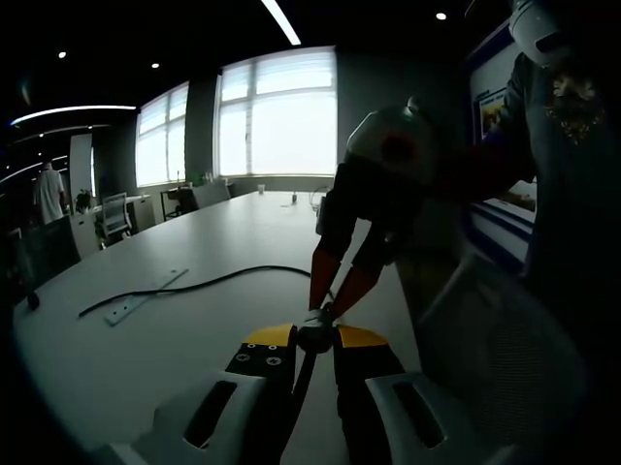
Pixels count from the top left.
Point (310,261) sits 59.2 centimeters from the camera.
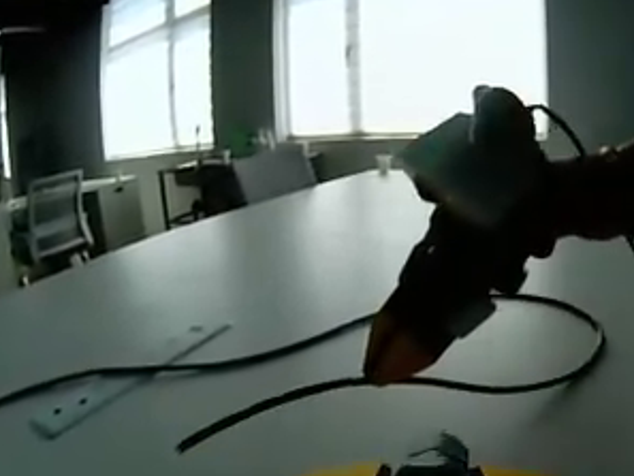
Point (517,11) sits 208.5 centimeters from the camera.
